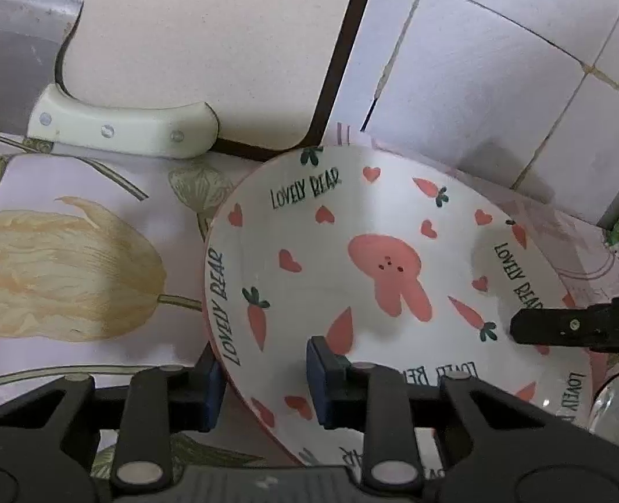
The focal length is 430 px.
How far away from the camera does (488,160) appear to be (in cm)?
37.2

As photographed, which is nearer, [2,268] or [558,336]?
[2,268]

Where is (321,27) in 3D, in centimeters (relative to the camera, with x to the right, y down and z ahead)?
(0.9, -12.5, 22.0)

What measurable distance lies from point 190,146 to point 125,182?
0.04 meters

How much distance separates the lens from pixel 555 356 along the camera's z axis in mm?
202

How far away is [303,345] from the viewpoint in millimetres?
183

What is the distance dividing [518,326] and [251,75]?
206mm

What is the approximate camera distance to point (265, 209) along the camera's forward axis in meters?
0.20

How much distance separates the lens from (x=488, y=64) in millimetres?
298

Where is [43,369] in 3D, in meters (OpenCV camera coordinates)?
(-0.103, 0.047, 0.143)

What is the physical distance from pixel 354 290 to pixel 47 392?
0.16m

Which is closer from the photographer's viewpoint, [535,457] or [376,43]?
[535,457]

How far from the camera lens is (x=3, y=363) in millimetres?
137

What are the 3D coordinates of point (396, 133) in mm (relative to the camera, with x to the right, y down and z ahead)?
(73, -96, 346)

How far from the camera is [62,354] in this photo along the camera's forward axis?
149mm

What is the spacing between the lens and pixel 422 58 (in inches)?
11.85

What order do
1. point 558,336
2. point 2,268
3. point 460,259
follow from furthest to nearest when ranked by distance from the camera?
point 460,259, point 558,336, point 2,268

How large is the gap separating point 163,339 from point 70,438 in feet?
0.34

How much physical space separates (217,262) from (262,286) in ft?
0.11

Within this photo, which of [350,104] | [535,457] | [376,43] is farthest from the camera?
[350,104]

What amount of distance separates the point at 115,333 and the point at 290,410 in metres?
0.08

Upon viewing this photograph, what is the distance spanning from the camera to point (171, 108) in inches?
8.83

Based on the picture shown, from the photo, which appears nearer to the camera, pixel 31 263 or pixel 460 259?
pixel 31 263
